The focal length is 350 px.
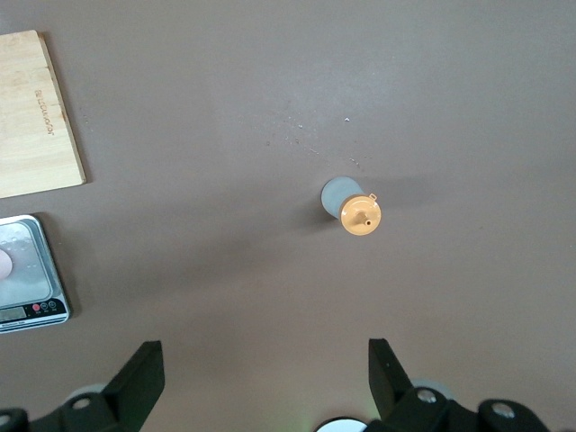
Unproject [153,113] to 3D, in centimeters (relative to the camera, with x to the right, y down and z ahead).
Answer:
(-22.7, -17.2, 57.5)

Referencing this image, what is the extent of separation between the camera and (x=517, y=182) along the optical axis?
61.4 centimetres

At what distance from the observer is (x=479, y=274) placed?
651 millimetres

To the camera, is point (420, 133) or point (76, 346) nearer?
point (420, 133)

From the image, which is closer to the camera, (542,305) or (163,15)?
(163,15)

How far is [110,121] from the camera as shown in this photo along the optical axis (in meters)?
0.575

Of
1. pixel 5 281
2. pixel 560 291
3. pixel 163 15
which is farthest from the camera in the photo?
pixel 560 291

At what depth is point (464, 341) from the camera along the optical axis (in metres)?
0.681

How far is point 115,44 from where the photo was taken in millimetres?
550

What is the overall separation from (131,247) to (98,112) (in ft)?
0.769

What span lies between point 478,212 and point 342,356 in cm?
37.2

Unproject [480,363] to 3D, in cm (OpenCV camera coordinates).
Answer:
(38.2, 29.3, 69.3)

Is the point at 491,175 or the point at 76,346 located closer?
the point at 491,175

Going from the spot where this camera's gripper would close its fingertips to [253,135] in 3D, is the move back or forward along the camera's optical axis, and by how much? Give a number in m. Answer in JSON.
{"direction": "forward", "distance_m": 0.422}

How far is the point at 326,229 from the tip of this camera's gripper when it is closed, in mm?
469

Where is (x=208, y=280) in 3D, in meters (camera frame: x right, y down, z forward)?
(-0.150, 0.116, 0.640)

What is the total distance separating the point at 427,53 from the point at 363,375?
603 mm

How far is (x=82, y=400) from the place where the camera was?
104 mm

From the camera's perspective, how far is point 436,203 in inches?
24.36

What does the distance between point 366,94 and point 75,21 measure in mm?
477

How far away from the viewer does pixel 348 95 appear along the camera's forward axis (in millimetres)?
576

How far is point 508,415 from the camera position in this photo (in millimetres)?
92

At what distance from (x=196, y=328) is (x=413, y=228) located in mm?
446

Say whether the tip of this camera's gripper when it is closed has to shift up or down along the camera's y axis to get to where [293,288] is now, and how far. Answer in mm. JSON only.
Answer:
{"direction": "down", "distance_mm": 72}

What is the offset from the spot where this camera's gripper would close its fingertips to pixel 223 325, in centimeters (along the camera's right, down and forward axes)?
(-11.5, 14.5, 49.7)

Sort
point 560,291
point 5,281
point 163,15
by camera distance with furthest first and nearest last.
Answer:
point 560,291 → point 5,281 → point 163,15

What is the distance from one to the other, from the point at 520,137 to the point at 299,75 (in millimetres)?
396
